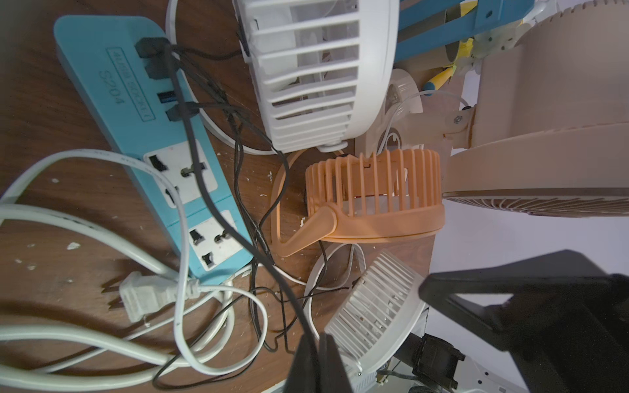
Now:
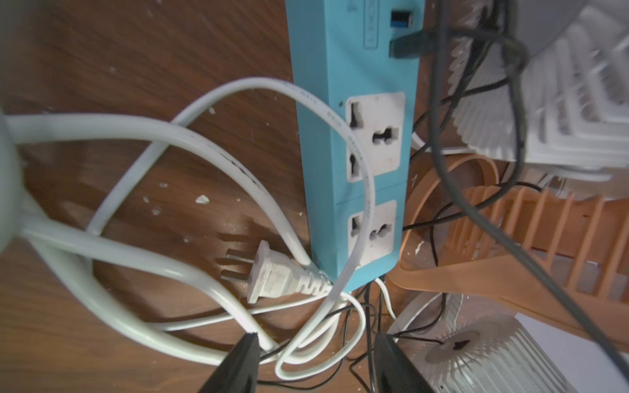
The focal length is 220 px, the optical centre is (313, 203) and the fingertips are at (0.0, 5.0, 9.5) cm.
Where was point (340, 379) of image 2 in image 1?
[270, 352]
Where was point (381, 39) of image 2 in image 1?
[156, 112]
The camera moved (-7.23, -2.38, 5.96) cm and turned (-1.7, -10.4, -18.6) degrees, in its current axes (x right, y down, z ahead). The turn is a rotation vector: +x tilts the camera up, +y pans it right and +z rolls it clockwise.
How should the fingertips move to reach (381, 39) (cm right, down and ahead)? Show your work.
Match in image 1: (156, 112)
Lens distortion: small
Corrected for the turn = (156, 112) rotated by (1.7, 10.4, 18.6) degrees = (241, 77)
Disparity in x = 241 - 381 = -140 px
Pixels from centre = 241 - 313 = -72 px
Depth = (focal length * move right - pixels from centre * move ahead) / disparity = (220 * (-7.23) - (-72) * 5.96) / (-140) = (-1590.6 - (-429.12)) / (-140) = -1161.48 / (-140) = 8.3 cm
Right of the camera: about 2.5 cm
Down from the camera: about -5.8 cm
From the fingertips = (right, down, depth) - fingertips = (2.5, -5.8, 8.3) - (0.0, 5.0, 9.5) = (2.5, -10.8, -1.2) cm
Between the fingers? no
